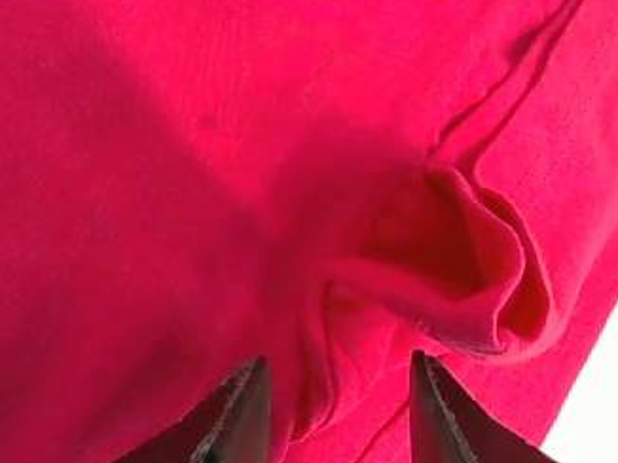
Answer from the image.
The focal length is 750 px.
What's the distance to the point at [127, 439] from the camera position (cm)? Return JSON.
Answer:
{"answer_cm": 13.9}
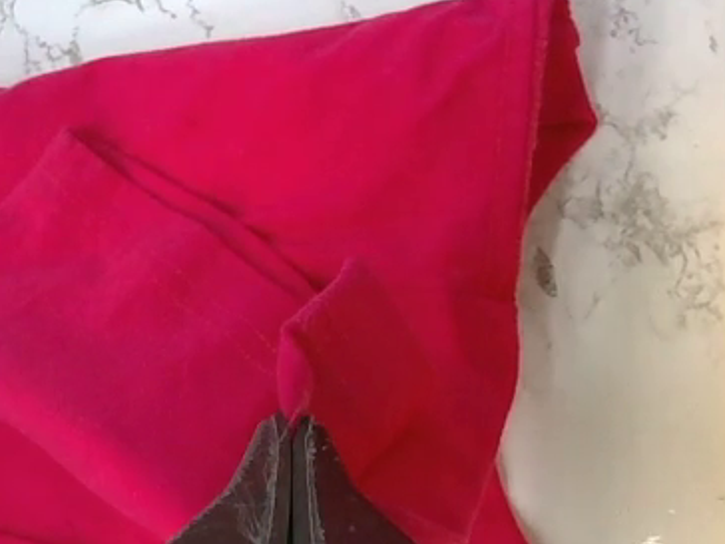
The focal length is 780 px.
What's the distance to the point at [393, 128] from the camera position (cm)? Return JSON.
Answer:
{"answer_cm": 22.1}
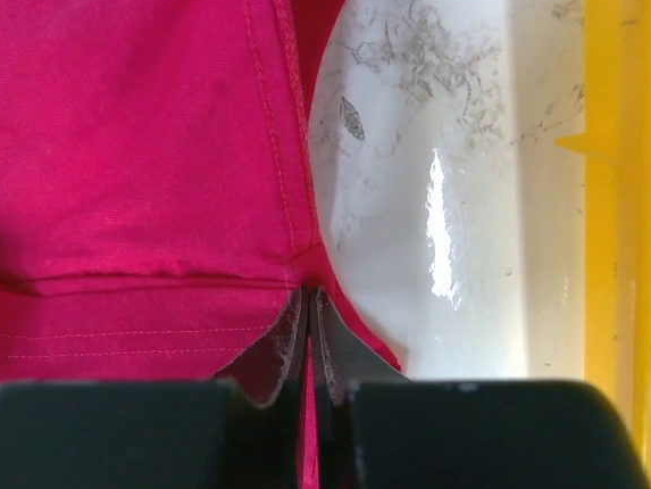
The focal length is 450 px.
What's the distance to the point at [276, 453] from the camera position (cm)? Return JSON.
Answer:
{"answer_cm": 5.4}
